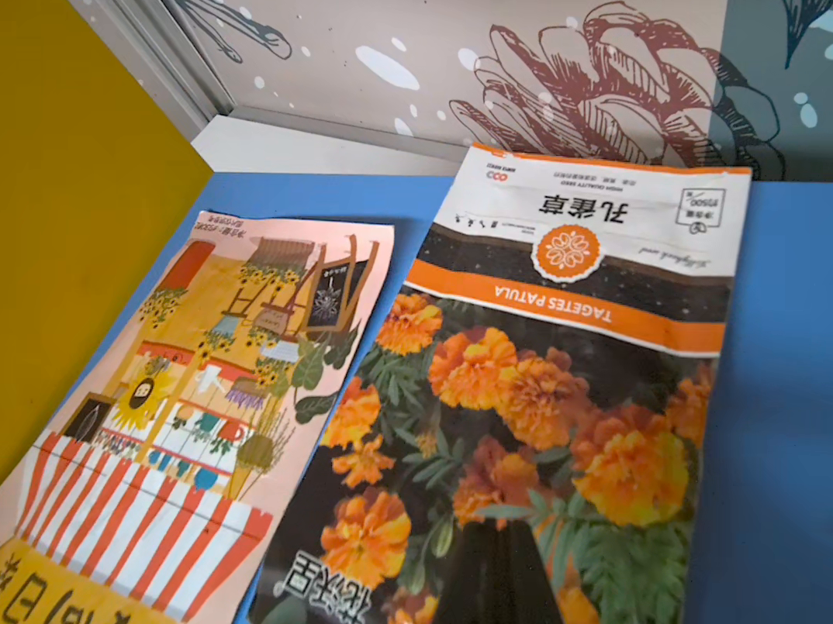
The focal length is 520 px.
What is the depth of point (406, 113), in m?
0.502
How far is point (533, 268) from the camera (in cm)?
18.5
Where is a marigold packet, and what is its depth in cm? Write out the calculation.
Pixel: (526, 397)
Opposite edges: (337, 407), (700, 460)
Apparent size = √((700 − 337)² + (460 − 407)²) = 367 px
True size ≈ 11.1 cm
Depth = focal length × true size / apparent size = 520 × 11.1 / 367 = 15.7 cm
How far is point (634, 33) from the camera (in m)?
0.353
